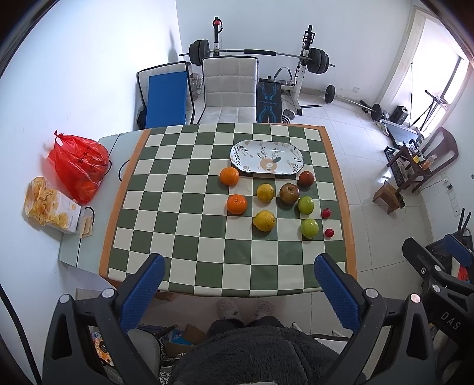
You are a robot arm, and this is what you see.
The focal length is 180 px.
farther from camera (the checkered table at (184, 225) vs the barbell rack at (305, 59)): barbell rack
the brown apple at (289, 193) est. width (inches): 2.5
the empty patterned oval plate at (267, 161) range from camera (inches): 25.4
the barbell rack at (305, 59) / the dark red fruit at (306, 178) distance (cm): 176.5
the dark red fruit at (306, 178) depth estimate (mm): 571
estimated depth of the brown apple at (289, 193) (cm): 53.7
